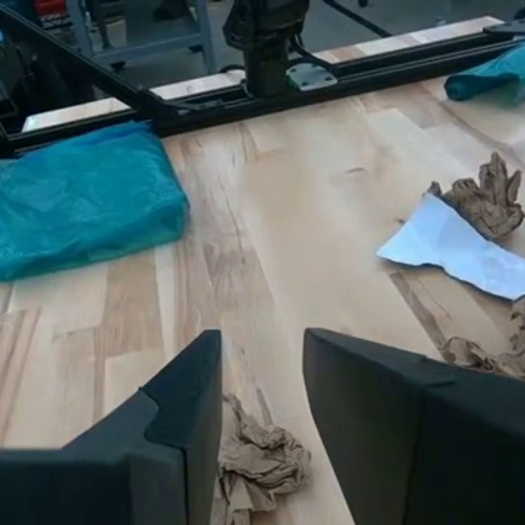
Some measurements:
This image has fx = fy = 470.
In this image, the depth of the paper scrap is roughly 36.4cm.
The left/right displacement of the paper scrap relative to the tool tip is 15.9cm right.
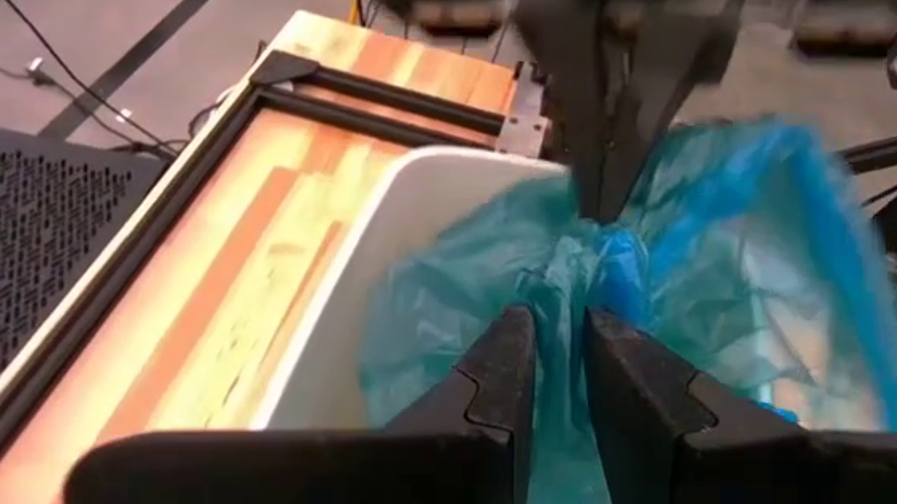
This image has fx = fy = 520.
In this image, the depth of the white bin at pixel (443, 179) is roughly 25.2cm.
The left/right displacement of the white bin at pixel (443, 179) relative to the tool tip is 4.6cm left.
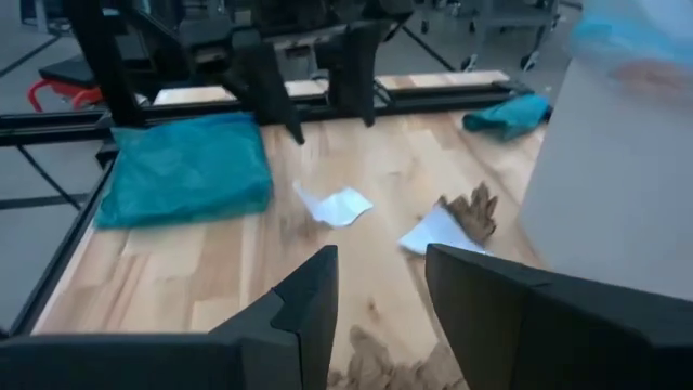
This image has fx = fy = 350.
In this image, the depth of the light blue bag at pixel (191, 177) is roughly 46.5cm.
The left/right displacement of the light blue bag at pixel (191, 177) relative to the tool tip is 22.0cm left.
